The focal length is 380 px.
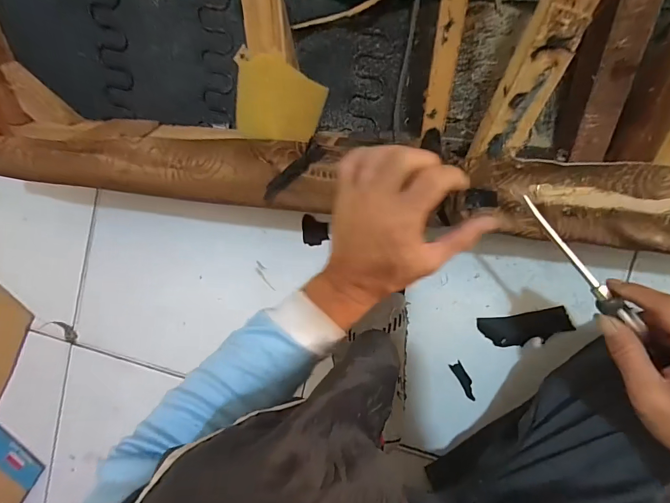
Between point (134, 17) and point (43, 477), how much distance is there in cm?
73.6

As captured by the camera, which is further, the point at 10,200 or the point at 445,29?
the point at 10,200

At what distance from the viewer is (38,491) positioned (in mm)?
666

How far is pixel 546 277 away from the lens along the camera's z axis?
0.512 meters

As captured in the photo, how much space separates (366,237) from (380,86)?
0.826ft

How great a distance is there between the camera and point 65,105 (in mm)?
560

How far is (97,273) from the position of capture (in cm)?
64.3

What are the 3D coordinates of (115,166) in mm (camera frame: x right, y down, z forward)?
(-243, -94, 445)

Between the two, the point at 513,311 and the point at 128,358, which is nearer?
the point at 513,311

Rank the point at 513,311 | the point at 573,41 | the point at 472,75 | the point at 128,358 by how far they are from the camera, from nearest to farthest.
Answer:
the point at 573,41 → the point at 472,75 → the point at 513,311 → the point at 128,358

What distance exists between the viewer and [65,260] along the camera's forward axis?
0.712 m

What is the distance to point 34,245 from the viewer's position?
695 mm

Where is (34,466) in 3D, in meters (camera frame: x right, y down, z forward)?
(-0.515, 0.371, 0.682)

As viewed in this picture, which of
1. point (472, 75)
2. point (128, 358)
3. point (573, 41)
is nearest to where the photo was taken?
point (573, 41)

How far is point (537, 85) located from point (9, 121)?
2.177ft

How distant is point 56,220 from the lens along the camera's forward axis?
2.344 feet

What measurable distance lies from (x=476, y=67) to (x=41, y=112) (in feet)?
1.894

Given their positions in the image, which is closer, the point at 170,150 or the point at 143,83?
the point at 170,150

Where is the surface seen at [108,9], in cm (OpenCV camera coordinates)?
(-27.9, -30.0, 50.2)

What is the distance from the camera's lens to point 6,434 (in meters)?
0.683

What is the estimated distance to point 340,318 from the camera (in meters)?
0.341

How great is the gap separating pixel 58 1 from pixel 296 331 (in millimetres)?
516

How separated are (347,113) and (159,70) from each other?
0.847 ft
